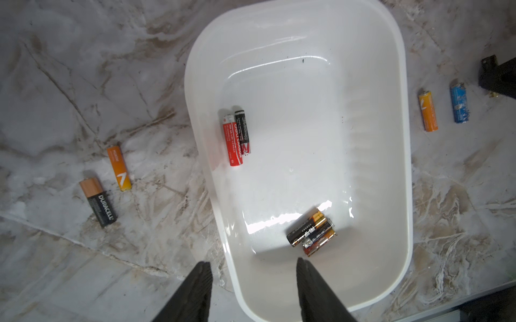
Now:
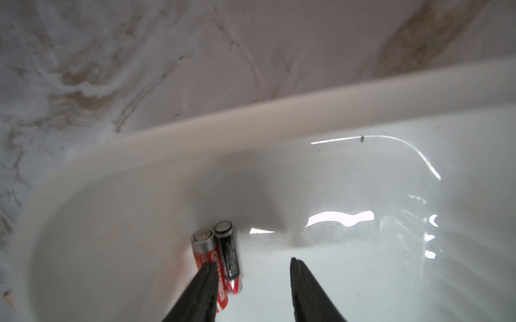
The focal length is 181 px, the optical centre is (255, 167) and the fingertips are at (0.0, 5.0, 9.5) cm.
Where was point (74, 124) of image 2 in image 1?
[150, 57]
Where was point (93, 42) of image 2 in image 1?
[169, 11]
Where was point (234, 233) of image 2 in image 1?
[245, 117]
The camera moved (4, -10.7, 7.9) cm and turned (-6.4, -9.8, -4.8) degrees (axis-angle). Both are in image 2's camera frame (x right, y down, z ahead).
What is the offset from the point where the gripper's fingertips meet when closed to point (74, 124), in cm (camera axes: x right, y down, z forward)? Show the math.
Same point in image 1: (150, 57)
Lens distortion: small
With the camera's turn undone = (150, 57) rotated by (6.4, 9.8, 4.8) degrees = (192, 30)
Disparity in x = 192 - 74 = 118 px
Pixels from centre = 192 - 255 = -63 px
Depth = (focal length · move right - pixels from centre · move ahead) / disparity = (181 · 4 - (-63) · 7.9) / 118 = (724 - (-497.7)) / 118 = 1221.7 / 118 = 10.4 cm
Right of the camera = (x - centre x) · depth / focal length = (74 - 255) · 10.4 / 181 = -10.4 cm
Down from the camera = (y - centre y) · depth / focal length = (124 - 167) · 10.4 / 181 = -2.5 cm
Offset = (right, down, depth) - fingertips = (-10.4, -2.5, 10.4) - (0.0, 5.0, 9.5) = (-10.4, -7.5, 0.9) cm
Between the fingers? no
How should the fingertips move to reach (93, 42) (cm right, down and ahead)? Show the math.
Same point in image 1: (169, 11)
Lens distortion: small
With the camera's turn undone = (169, 11) rotated by (6.4, 9.8, 4.8) degrees = (212, -23)
Disparity in x = 212 - 93 = 119 px
Pixels from centre = 212 - 255 = -43 px
Depth = (focal length · move right - pixels from centre · move ahead) / disparity = (181 · 4 - (-43) · 7.9) / 119 = (724 - (-339.7)) / 119 = 1063.7 / 119 = 8.9 cm
Right of the camera ≈ -7.9 cm
Down from the camera ≈ -5.8 cm
Offset = (right, down, depth) - fingertips = (-7.9, -5.8, 8.9) - (0.0, 5.0, 9.5) = (-7.9, -10.8, -0.6) cm
Between the fingers? no
